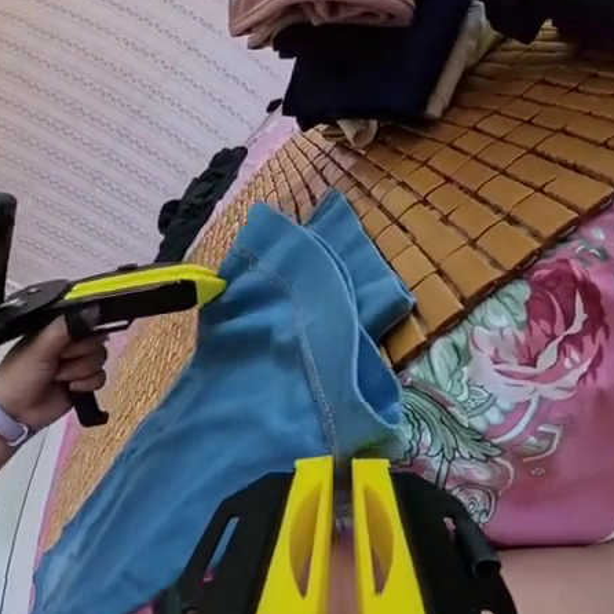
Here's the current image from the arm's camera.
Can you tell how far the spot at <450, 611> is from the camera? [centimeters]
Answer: About 5.2 cm.
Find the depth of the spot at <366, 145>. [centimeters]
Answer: About 42.7 cm.
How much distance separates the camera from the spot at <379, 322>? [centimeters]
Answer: About 20.3 cm.
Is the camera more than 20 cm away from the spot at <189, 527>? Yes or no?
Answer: Yes.
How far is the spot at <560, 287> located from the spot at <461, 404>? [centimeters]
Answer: About 7.2 cm.
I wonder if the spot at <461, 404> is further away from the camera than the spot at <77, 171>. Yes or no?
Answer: No.
